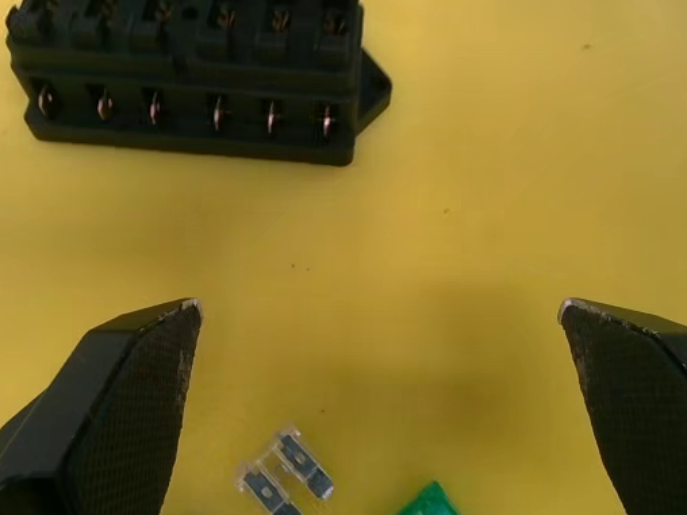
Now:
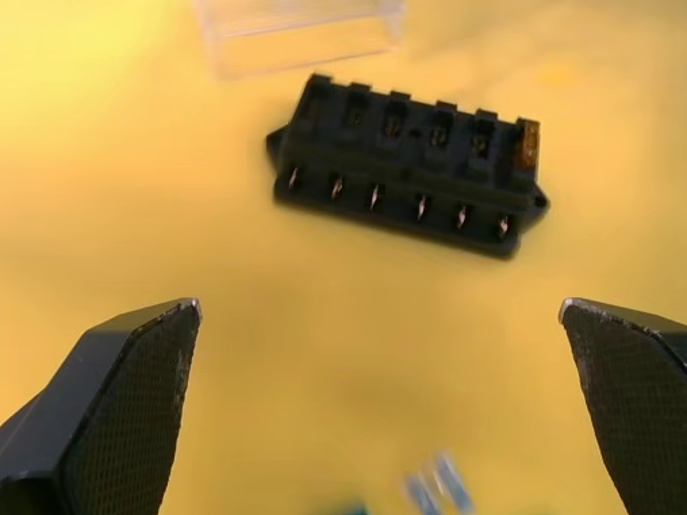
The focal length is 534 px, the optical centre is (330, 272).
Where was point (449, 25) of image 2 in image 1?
out of view
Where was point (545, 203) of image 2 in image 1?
[386, 84]
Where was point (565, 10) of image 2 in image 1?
out of view
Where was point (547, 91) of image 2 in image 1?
out of view
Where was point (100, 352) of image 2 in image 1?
on the gripper
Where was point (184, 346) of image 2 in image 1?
on the gripper
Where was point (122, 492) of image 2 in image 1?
on the gripper
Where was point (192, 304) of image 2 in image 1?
on the gripper
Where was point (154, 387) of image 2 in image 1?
on the gripper
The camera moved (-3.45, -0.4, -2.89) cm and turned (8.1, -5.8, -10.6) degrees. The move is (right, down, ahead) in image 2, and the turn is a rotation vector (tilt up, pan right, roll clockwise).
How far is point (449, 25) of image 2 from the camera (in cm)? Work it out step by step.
Match in image 1: out of view, so can't triangulate
Estimated depth ≈ 24.9 cm
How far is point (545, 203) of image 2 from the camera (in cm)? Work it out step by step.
Match in image 1: (386, 84)
Lens distortion: small
Corrected for the turn = (386, 84) rotated by (-8.1, 5.8, 10.6) degrees = (464, 180)
Parallax in x = 464 − 545 = -81 px
Pixels from centre = 464 − 330 = 134 px
Depth = (focal length × move right − pixels from centre × move ahead) / parallax = (534 × (-3.45) − 134 × (-2.89)) / (-81) = (-1842.3 − (-387.26)) / (-81) = -1455.04 / (-81) = 18.0 cm
